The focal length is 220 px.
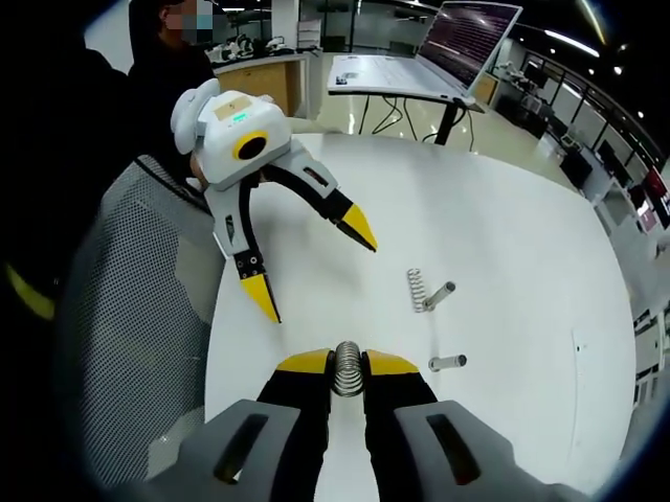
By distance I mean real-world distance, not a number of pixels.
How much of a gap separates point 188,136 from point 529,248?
19.21 inches

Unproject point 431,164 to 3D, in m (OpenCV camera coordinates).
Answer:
(0.175, -0.180, 0.387)

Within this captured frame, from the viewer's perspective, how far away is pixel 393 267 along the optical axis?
269mm

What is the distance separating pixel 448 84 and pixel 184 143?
0.449 meters

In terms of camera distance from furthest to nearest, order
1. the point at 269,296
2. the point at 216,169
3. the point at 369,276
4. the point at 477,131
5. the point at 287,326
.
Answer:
1. the point at 477,131
2. the point at 369,276
3. the point at 287,326
4. the point at 269,296
5. the point at 216,169

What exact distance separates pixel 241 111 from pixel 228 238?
0.333ft

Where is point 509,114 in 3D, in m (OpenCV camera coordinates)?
(3.212, -2.739, 2.705)

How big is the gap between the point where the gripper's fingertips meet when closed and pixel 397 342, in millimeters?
115

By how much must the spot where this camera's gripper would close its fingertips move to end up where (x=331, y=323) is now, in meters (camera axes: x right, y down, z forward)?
(-0.017, 0.011, 0.105)

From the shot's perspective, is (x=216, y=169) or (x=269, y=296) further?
(x=269, y=296)

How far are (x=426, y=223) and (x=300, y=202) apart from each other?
0.187m

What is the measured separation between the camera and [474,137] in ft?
6.843

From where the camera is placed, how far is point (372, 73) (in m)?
0.317

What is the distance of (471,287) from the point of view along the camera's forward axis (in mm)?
259

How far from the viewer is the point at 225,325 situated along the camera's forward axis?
0.221 metres

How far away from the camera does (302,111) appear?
1783 mm

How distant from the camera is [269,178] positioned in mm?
193

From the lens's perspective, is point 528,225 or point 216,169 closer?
point 216,169

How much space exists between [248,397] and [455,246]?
32.6cm

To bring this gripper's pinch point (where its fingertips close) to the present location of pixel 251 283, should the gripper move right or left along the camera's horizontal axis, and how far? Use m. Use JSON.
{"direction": "left", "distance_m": 0.079}

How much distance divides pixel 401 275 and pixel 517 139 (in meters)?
3.998

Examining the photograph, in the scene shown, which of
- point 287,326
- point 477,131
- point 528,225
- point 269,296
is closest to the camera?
point 269,296

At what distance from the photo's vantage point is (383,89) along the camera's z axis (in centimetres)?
27.9

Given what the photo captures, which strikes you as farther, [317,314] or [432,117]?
[432,117]

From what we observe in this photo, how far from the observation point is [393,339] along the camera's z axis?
0.735 ft

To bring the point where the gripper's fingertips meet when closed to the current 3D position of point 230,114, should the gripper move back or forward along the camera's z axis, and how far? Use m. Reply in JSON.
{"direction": "back", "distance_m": 0.019}

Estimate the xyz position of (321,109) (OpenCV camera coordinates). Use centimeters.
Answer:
(-24.5, -168.5, 214.2)
